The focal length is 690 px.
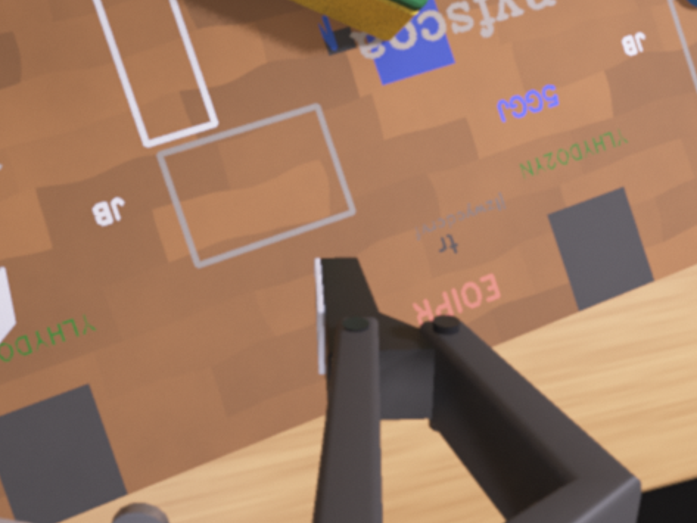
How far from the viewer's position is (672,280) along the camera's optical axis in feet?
1.004

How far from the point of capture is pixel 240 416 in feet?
0.848

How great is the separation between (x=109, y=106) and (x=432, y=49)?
0.129 metres

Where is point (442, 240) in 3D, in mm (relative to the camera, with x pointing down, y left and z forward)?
(-8, -38, 279)

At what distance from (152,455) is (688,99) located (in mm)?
269

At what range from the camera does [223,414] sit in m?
0.257

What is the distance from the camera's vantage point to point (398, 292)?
27.4cm

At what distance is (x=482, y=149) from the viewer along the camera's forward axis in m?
0.283

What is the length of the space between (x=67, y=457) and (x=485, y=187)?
0.190 meters

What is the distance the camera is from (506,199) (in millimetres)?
286

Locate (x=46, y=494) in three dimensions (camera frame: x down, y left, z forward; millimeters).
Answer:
(82, 107, 241)

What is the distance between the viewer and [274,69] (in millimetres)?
262

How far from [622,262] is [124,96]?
0.704ft

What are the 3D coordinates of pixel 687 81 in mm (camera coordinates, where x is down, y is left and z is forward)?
(-79, -149, 307)

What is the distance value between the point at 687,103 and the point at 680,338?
103 millimetres

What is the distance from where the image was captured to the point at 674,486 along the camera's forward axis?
61.2 centimetres

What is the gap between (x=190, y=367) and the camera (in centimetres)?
25.4
